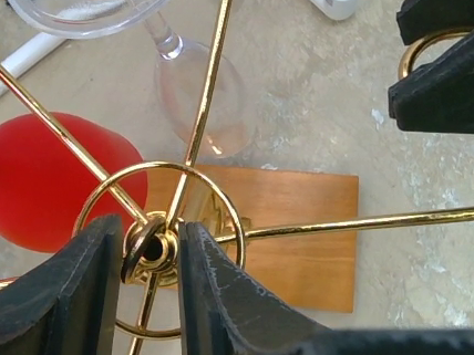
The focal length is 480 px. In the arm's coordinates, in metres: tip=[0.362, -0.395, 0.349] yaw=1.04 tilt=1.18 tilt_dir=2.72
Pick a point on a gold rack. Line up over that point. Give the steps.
Gold rack: pixel (154, 229)
Spot straight below the gripper: (246, 276)
Error right in the image ≈ 0.004 m
Error up in the image ≈ -0.005 m (measured parallel to the ground, though from here the point appears above the landing spot)
Image right, in the arm's axes = (cos(yaw), sin(yaw)) = (cos(1.04), sin(1.04)) = (0.506, 0.862)
Image up, in the arm's axes = (-sin(yaw), cos(yaw)) = (-0.862, 0.506)
Move = error right × image right + error up × image up = 0.004 × (0.506, 0.862) + (-0.005) × (-0.862, 0.506) = (0.006, 0.001) m
Target = tip + move = (0.362, -0.395) + (0.006, 0.001) = (0.368, -0.394) m
Length of the move = √(0.006² + 0.001²) = 0.006 m
Lined up before moving (within 0.02 m)? 0.006 < 0.02, so yes
